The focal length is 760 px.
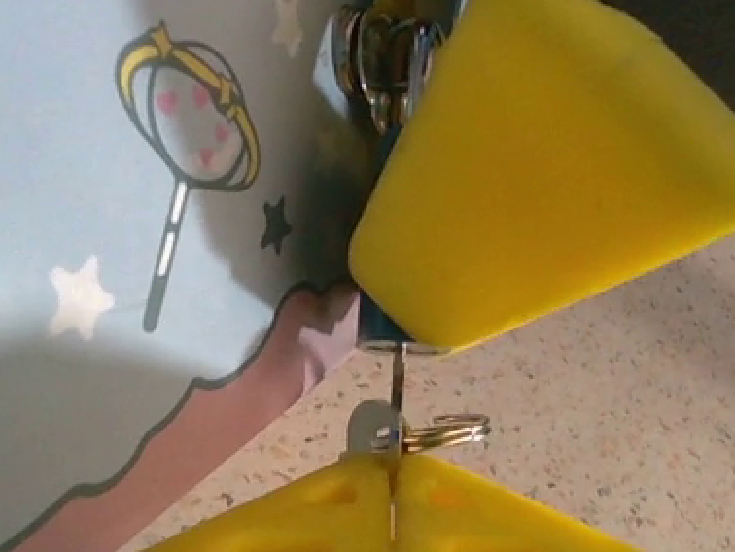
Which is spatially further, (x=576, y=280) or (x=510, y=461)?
(x=510, y=461)

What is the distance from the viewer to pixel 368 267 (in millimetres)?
91

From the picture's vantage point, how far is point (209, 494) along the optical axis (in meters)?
0.190

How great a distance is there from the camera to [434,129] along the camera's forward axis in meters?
0.078

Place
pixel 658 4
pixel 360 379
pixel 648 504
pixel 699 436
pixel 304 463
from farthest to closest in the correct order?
pixel 699 436, pixel 648 504, pixel 360 379, pixel 304 463, pixel 658 4

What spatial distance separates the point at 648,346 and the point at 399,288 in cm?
25.5

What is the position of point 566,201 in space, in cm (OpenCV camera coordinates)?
(2.0, -0.7, 7.4)

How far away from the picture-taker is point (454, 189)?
0.262 ft

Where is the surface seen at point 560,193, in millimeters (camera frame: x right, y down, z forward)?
(19, -8, 73)

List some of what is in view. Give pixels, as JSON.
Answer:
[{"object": "padlock", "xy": [387, 59]}, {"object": "key", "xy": [395, 409]}]

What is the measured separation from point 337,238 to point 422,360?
154 mm

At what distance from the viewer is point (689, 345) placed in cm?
33.2

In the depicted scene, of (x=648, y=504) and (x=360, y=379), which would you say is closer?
(x=360, y=379)

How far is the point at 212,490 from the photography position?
191 mm

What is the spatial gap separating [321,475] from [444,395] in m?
0.165

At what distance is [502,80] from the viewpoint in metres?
0.072

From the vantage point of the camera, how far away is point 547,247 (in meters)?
0.077

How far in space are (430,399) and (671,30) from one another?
18.6 cm
